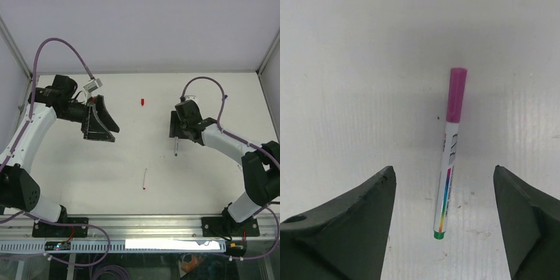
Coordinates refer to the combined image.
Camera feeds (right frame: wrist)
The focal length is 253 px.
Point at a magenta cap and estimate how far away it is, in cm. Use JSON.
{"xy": [456, 96], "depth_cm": 20.3}
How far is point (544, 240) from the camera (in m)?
0.074
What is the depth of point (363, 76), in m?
0.211
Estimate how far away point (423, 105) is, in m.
0.210
